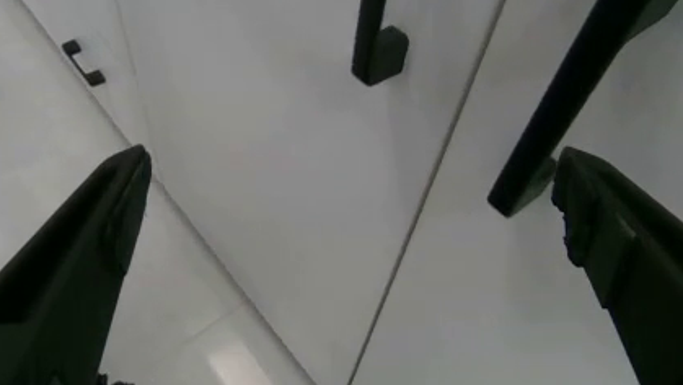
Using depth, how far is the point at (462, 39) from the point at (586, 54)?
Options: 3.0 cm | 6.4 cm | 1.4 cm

6.4 cm

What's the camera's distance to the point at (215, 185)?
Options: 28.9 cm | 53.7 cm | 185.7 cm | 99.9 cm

53.7 cm

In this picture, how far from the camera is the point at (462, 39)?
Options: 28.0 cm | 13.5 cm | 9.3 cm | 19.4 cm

19.4 cm

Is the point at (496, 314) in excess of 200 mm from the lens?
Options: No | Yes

Yes

